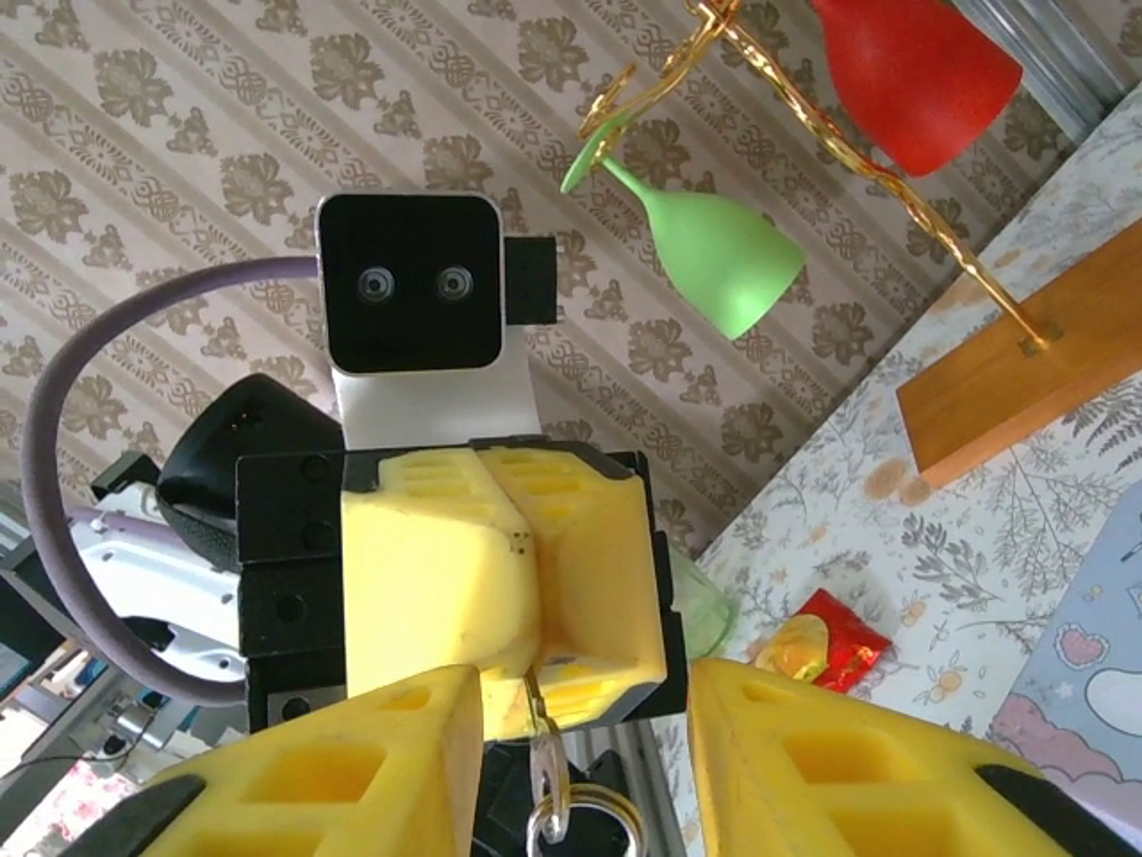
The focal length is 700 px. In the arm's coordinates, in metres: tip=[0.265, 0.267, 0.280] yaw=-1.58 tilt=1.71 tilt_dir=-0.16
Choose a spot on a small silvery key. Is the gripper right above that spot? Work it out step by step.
Small silvery key: at (541, 720)
Where the gripper would land: (585, 693)
Error right in the image: about -0.005 m
Error up in the image: about -0.003 m
Image right, in the arm's axes = (cos(yaw), sin(yaw)) = (cos(-1.58), sin(-1.58)) = (-0.009, -1.000)
Image up, in the arm's axes = (-sin(yaw), cos(yaw)) = (1.000, -0.009)
Move = error right * image right + error up * image up = -0.005 * (-0.009, -1.000) + (-0.003) * (1.000, -0.009) = (-0.003, 0.005) m
New position = tip + move = (0.265, 0.267) + (-0.003, 0.005) = (0.262, 0.272) m
Length of the move = sqrt((-0.003)^2 + 0.005^2) = 0.006 m
Lined up (within 0.02 m)? 0.006 < 0.02, so yes
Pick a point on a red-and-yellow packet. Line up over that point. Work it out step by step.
Red-and-yellow packet: at (827, 643)
Where the gripper would land: (585, 693)
Error right in the image: about -0.026 m, after correcting for the viewing angle (in raw pixels, the point is right of the landing spot)
Error up in the image: about 0.311 m
Image right, in the arm's axes = (cos(yaw), sin(yaw)) = (cos(-1.58), sin(-1.58)) = (-0.009, -1.000)
Image up, in the arm's axes = (-sin(yaw), cos(yaw)) = (1.000, -0.009)
Move = error right * image right + error up * image up = -0.026 * (-0.009, -1.000) + 0.311 * (1.000, -0.009) = (0.311, 0.023) m
New position = tip + move = (0.265, 0.267) + (0.311, 0.023) = (0.576, 0.290) m
Length of the move = sqrt(0.311^2 + 0.023^2) = 0.312 m
Lined up to begin with (within 0.02 m)? 0.312 >= 0.02, so no
